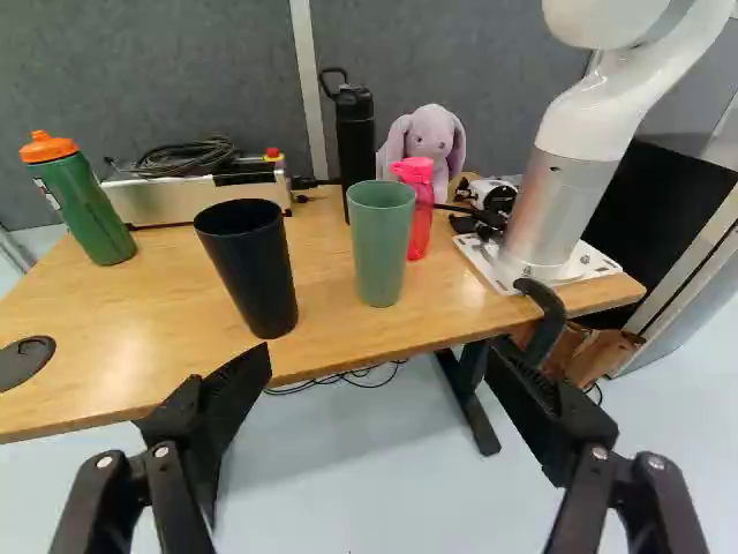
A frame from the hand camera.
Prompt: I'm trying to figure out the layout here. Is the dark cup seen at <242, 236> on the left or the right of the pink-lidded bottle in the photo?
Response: left

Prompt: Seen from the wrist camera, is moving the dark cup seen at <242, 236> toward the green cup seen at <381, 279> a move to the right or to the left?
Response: right

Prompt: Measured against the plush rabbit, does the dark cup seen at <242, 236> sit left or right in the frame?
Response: left

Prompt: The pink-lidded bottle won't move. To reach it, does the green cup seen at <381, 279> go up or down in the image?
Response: up

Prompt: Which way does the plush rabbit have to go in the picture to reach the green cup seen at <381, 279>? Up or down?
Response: down

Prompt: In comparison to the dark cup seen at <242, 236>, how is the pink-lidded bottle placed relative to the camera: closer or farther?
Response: farther

